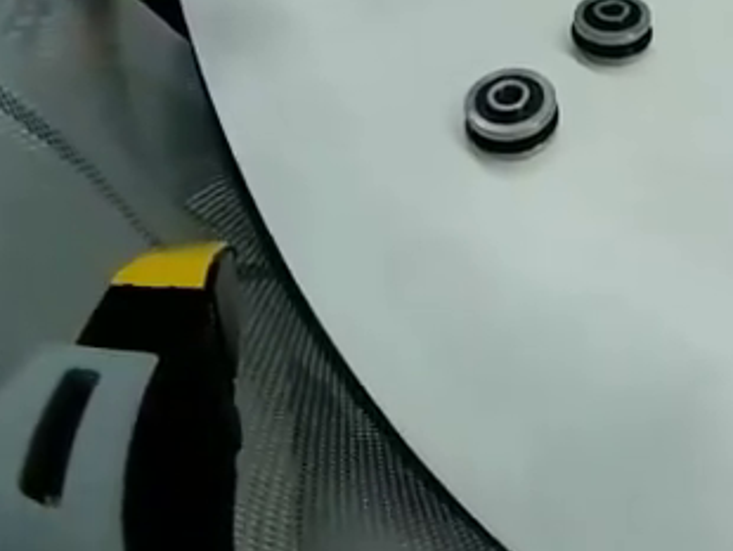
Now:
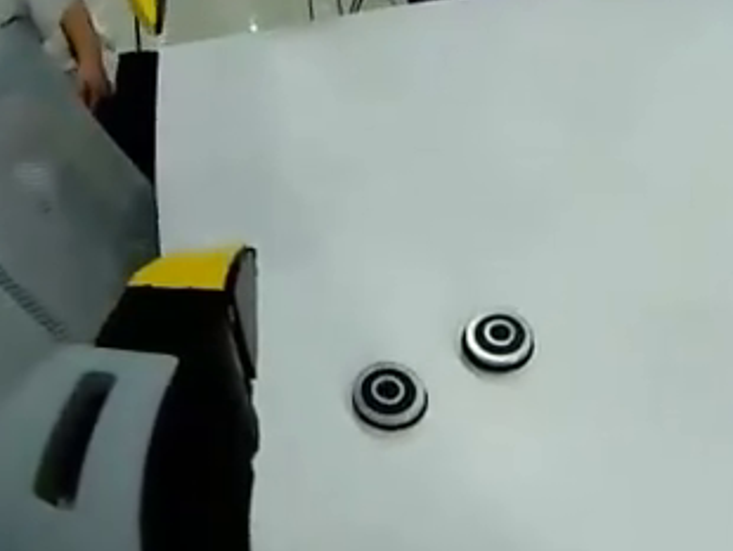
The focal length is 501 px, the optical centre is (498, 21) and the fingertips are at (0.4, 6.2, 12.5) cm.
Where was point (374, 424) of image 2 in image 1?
[500, 146]
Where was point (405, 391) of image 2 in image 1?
[530, 94]
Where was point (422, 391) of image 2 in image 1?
[550, 94]
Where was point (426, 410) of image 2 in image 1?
[556, 118]
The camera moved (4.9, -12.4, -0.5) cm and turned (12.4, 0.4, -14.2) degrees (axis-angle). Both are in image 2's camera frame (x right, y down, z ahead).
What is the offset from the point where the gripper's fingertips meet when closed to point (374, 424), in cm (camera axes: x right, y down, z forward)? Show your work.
Match in image 1: (500, 146)
Lens distortion: too large to triangulate
Estimated depth ≈ 20.6 cm
Right of the camera ≈ -6.9 cm
Down from the camera ≈ 22.6 cm
From the fingertips = (right, down, depth) − fingertips = (-6.9, 22.6, 20.6) − (0.4, 6.2, 12.5) = (-7.3, 16.4, 8.1) cm
Between the fingers? no
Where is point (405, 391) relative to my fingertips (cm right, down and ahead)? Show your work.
Match in image 1: (530, 94)
Lens distortion: too large to triangulate
Estimated depth ≈ 22.0 cm
Right of the camera ≈ -5.2 cm
Down from the camera ≈ 20.7 cm
From the fingertips = (right, down, depth) − fingertips = (-5.2, 20.7, 22.0) − (0.4, 6.2, 12.5) = (-5.6, 14.5, 9.5) cm
Between the fingers? no
